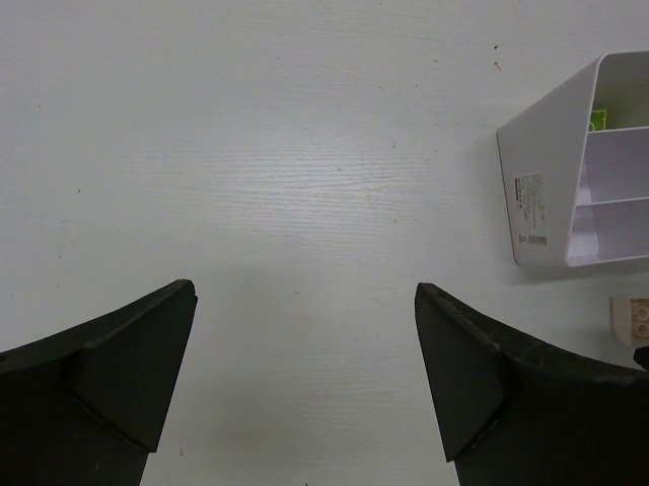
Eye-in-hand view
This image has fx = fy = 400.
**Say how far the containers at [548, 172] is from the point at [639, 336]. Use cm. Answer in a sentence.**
The real-world distance between the containers at [548, 172] and the point at [639, 336] is approximately 19.6 cm.

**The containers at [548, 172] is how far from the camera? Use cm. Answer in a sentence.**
The containers at [548, 172] is at a depth of 32.2 cm.

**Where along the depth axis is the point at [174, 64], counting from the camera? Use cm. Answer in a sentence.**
Along the camera's viewing axis, the point at [174, 64] is 37.4 cm out.

